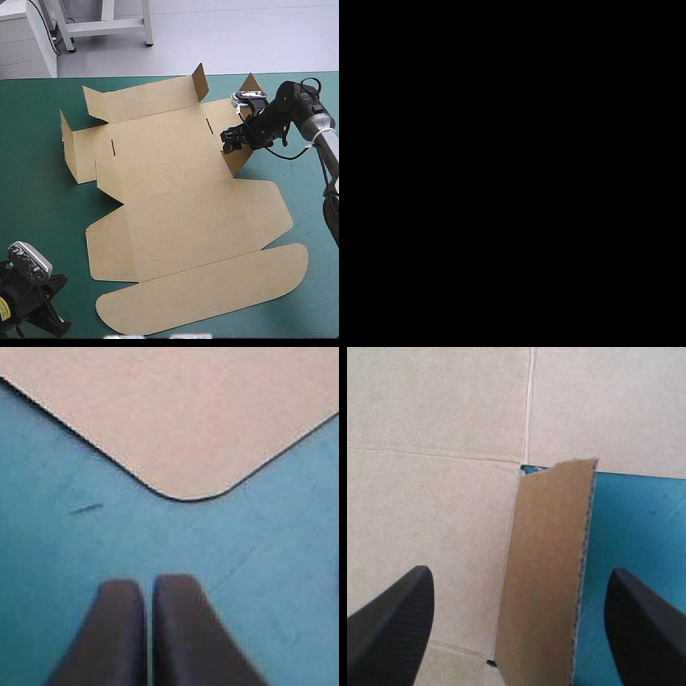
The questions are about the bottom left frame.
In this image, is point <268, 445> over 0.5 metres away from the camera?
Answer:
No
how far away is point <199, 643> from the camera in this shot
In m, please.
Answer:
It's 0.097 metres away.
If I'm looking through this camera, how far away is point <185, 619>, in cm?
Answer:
10.3 centimetres from the camera.
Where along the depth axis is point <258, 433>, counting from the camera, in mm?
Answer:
Around 237 millimetres.
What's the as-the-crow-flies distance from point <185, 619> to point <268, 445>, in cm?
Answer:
approx 13.9 centimetres
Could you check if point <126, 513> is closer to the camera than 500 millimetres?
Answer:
Yes
